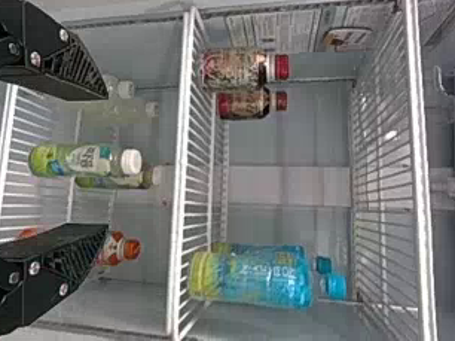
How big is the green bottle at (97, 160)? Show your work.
Real size ≈ 18.4 cm
Edge pixels: (28, 160), (140, 160)
Apparent size = 140 - 28 = 112 px
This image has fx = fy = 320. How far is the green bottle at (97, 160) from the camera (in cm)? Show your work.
Distance = focal length * real size / apparent size = 320 * 18.4 / 112 = 52.6 cm
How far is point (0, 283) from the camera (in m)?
0.10
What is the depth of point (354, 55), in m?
0.60
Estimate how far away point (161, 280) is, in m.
0.74
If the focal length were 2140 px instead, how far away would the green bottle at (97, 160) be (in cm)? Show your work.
Distance = focal length * real size / apparent size = 2140 * 18.4 / 112 = 351.6 cm
